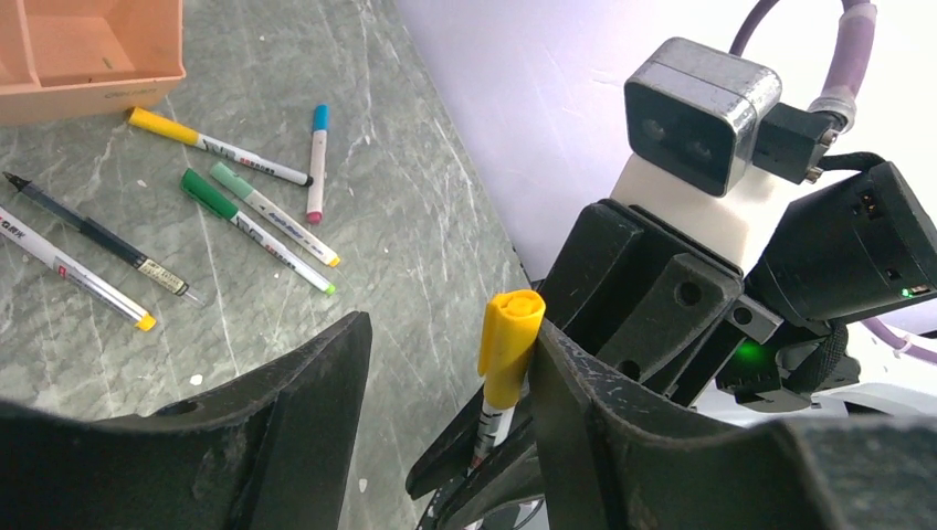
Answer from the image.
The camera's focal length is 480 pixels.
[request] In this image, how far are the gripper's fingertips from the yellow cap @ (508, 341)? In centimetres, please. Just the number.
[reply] 3.2
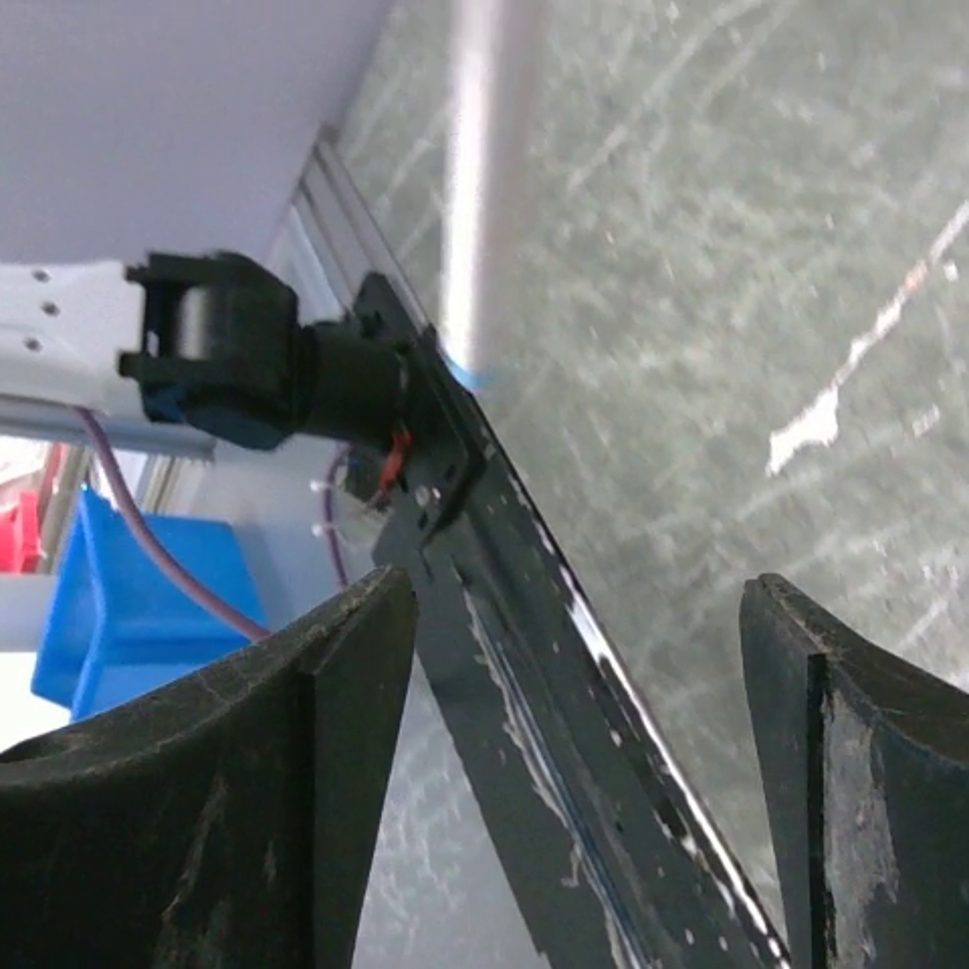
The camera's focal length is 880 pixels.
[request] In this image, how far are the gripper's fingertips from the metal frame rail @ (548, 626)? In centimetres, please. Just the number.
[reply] 25.9
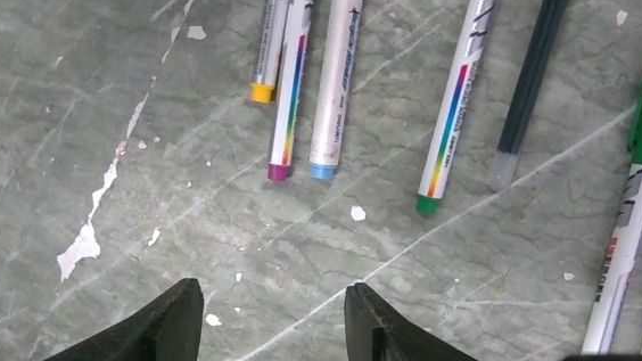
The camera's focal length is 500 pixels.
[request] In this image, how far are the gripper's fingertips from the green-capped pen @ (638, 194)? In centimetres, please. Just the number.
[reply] 15.7
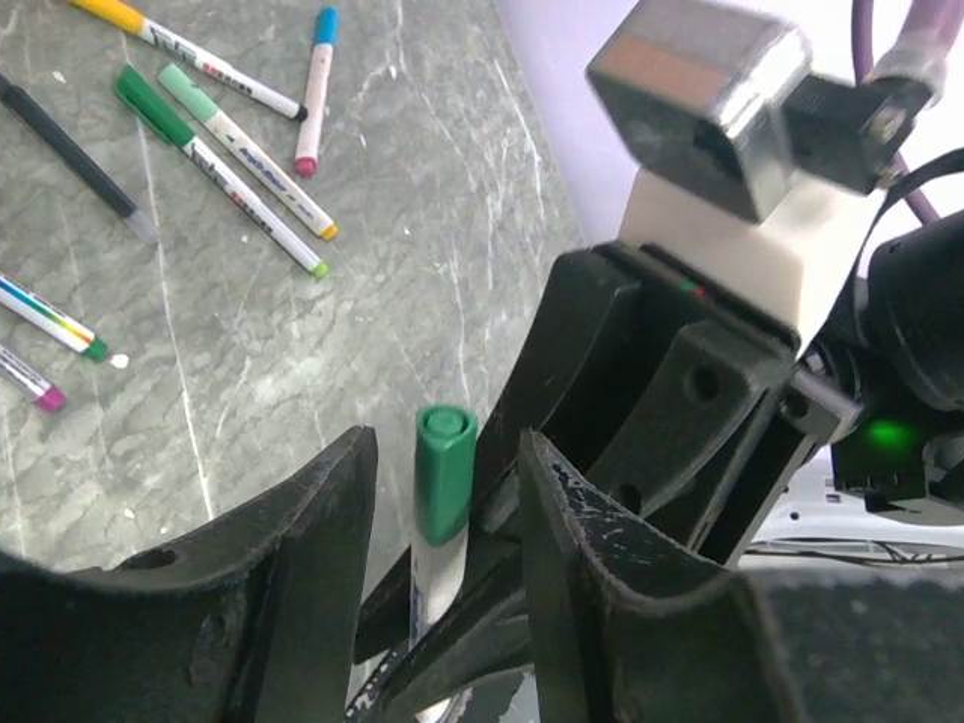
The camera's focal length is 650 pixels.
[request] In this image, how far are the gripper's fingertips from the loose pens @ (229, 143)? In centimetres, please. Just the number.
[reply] 27.4
